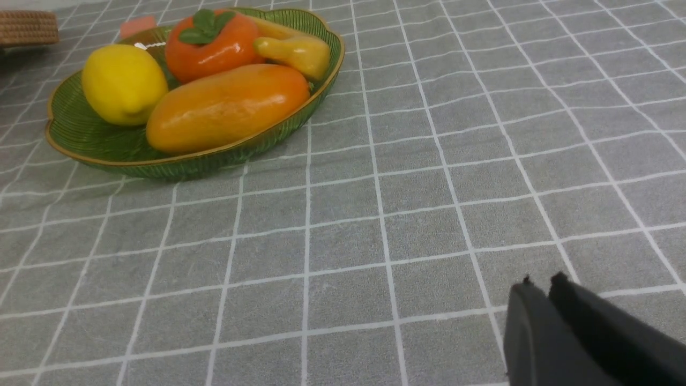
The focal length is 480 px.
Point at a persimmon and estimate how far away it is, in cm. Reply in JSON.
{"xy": [208, 49], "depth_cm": 38.6}
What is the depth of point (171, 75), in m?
0.46
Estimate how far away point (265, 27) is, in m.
0.43
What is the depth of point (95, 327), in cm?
27.7
